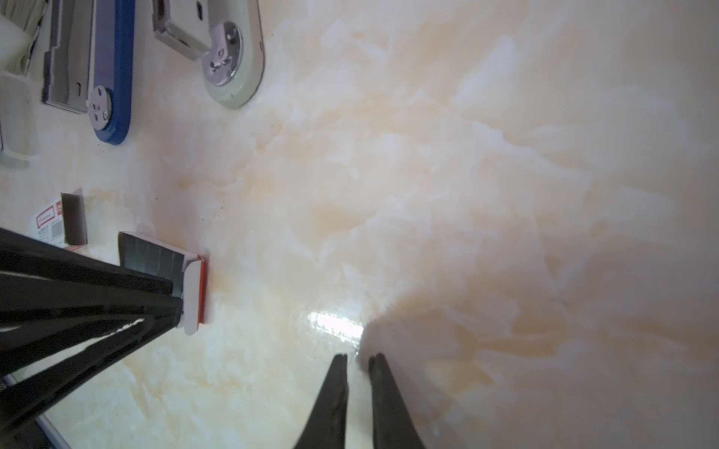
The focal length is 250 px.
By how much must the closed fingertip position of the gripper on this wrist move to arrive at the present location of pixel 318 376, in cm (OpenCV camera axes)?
(-1.7, 1.3, 1.8)

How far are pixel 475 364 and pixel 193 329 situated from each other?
14.7 centimetres

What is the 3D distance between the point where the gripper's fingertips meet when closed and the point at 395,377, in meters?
0.017

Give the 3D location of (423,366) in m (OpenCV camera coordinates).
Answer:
(0.024, 0.049, 0.093)

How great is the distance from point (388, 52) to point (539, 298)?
9.7 centimetres

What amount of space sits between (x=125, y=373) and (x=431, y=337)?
225 millimetres

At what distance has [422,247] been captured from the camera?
93 millimetres

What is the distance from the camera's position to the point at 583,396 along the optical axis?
0.242 feet

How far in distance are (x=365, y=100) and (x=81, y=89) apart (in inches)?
7.58

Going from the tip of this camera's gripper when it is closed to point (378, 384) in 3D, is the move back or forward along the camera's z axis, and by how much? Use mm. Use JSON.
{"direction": "back", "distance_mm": 18}

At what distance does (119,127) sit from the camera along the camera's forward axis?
0.566ft

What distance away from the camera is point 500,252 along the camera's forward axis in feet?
0.271

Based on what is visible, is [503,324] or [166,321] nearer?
[503,324]

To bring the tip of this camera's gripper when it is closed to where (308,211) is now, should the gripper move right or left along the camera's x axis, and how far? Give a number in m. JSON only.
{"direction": "left", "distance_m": 0.022}

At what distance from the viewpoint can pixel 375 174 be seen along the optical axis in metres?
0.101

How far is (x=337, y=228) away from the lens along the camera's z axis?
0.354ft

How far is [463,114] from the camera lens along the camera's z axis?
0.087m

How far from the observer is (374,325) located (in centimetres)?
10.1

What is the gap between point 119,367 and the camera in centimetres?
18.7

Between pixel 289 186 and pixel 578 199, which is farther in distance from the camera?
pixel 289 186

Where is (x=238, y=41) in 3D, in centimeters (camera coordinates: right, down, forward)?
(-5.7, -8.1, 11.9)

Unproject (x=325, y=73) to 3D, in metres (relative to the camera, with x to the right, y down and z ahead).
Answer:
(-0.014, -0.062, 0.110)

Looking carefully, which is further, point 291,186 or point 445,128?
point 291,186

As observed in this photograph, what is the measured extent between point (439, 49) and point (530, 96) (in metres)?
0.034

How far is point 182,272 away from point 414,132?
13.7 cm
